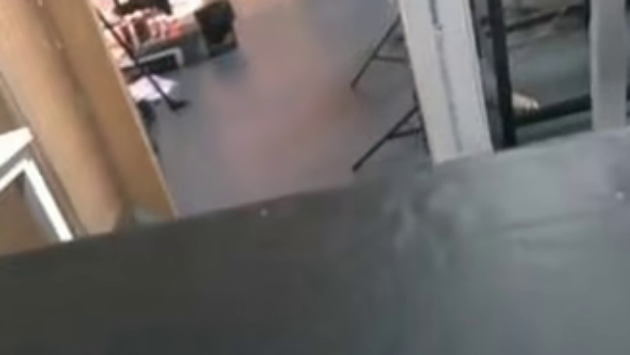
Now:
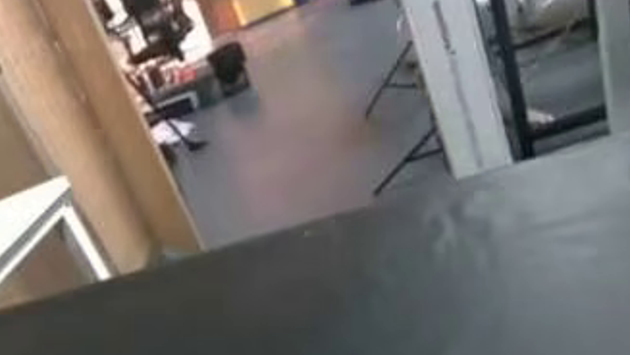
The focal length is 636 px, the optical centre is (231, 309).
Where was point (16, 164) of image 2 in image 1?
out of view
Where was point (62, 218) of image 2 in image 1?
[22, 173]
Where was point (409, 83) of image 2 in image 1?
[397, 57]
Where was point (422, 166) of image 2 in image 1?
[403, 145]
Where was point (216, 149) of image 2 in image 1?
[197, 110]
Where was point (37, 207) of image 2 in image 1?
out of view
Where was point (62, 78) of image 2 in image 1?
[37, 22]
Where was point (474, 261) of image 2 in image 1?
[435, 257]
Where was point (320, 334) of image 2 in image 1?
[264, 325]
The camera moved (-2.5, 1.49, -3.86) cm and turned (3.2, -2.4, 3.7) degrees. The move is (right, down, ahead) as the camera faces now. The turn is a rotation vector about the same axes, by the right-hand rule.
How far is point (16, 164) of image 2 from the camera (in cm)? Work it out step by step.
In image 1: out of view, so can't triangulate
Depth ≈ 223.0 cm
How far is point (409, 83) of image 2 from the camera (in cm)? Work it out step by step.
In image 1: (397, 57)
Lens distortion: small
Without the rotation = (397, 57) rotated by (-3.2, 2.4, -3.7) degrees = (407, 84)
Disparity in x = 407 - 409 = -2 px, too small to triangulate
Depth ≈ 362.0 cm
